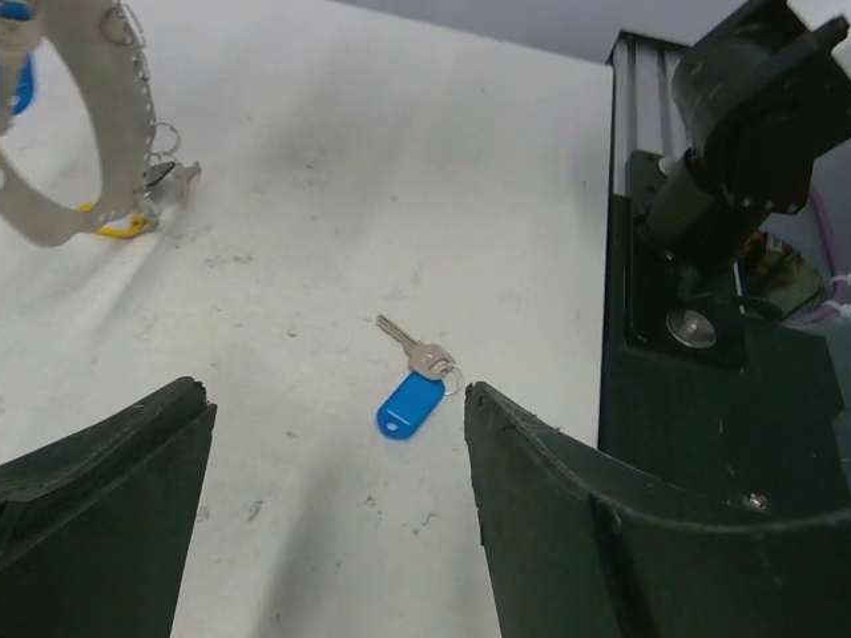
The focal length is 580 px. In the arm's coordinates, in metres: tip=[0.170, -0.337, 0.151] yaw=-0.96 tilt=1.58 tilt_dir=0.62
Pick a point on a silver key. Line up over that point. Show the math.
Silver key: pixel (428, 358)
Where the gripper would land: (310, 561)
Offset right in the image ≈ 0.060 m
Offset up in the image ≈ 0.113 m
Image right, in the arm's axes = (cos(yaw), sin(yaw)) = (cos(-0.96), sin(-0.96)) = (0.574, -0.819)
Image up, in the arm's axes = (-sin(yaw), cos(yaw)) = (0.819, 0.574)
Move = offset right * image right + offset up * image up = 0.060 * (0.574, -0.819) + 0.113 * (0.819, 0.574) = (0.127, 0.016) m
New position = tip + move = (0.170, -0.337) + (0.127, 0.016) = (0.297, -0.321) m
Length of the move = sqrt(0.127^2 + 0.016^2) = 0.128 m
Lined up already (within 0.02 m)? 0.128 >= 0.02, so no
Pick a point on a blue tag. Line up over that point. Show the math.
Blue tag: pixel (404, 411)
Where the gripper would land: (310, 561)
Offset right in the image ≈ 0.044 m
Offset up in the image ≈ 0.077 m
Image right, in the arm's axes = (cos(yaw), sin(yaw)) = (cos(-0.96), sin(-0.96)) = (0.574, -0.819)
Image up, in the arm's axes = (-sin(yaw), cos(yaw)) = (0.819, 0.574)
Move = offset right * image right + offset up * image up = 0.044 * (0.574, -0.819) + 0.077 * (0.819, 0.574) = (0.088, 0.008) m
New position = tip + move = (0.170, -0.337) + (0.088, 0.008) = (0.258, -0.329) m
Length of the move = sqrt(0.088^2 + 0.008^2) = 0.088 m
Lined up already (within 0.02 m)? 0.088 >= 0.02, so no
